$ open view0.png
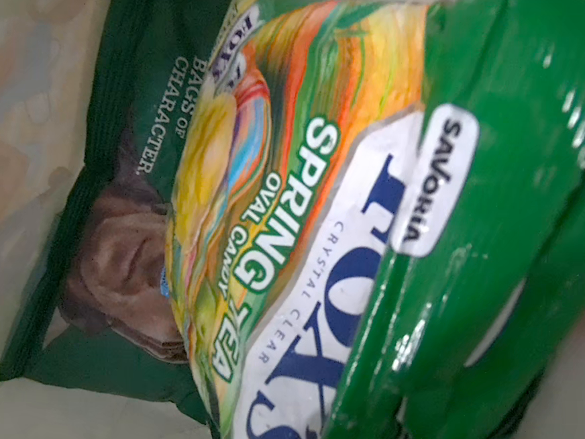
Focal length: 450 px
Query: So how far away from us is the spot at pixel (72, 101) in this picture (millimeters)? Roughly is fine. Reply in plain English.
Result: Roughly 189 millimetres from the viewpoint.
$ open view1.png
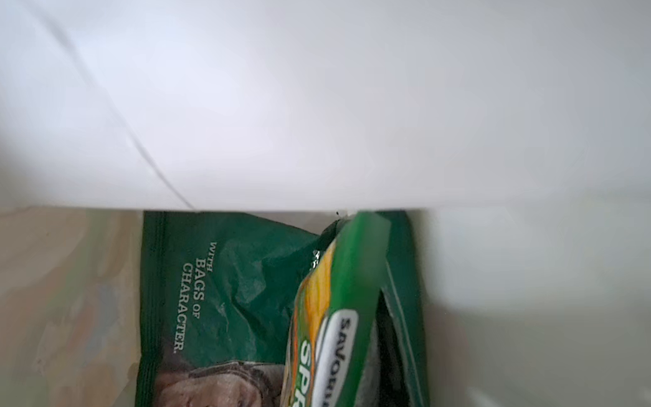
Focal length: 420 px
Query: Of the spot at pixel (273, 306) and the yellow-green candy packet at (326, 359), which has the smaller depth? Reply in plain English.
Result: The closer one is the yellow-green candy packet at (326, 359).
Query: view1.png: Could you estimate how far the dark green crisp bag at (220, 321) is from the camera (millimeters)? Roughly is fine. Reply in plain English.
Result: 225 millimetres or so.
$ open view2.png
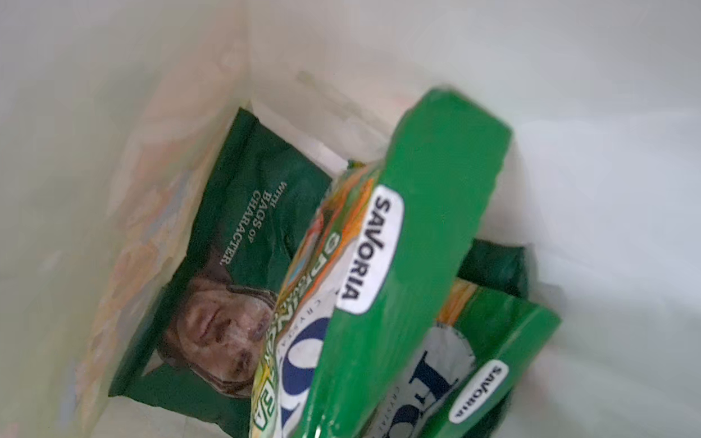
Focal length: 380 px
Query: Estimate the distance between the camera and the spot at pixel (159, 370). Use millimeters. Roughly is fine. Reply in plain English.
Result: 219 millimetres.
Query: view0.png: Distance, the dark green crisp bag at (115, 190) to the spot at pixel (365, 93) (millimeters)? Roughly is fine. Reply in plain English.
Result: roughly 144 millimetres
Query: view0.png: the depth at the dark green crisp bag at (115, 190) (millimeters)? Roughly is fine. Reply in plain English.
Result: Roughly 208 millimetres from the viewpoint.
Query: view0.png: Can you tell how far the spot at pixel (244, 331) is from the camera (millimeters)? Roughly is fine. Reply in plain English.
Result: About 107 millimetres.
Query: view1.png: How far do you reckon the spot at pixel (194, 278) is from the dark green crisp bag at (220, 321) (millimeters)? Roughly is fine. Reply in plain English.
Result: 26 millimetres or so.
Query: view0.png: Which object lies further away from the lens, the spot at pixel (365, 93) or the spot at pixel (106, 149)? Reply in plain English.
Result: Looks like the spot at pixel (106, 149).
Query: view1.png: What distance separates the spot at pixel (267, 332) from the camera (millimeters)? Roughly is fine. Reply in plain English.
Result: The depth is 225 millimetres.
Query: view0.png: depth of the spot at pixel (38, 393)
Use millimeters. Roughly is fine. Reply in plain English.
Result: Looks like 229 millimetres.
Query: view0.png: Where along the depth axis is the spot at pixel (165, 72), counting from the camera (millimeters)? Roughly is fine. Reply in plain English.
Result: I'd estimate 190 millimetres.
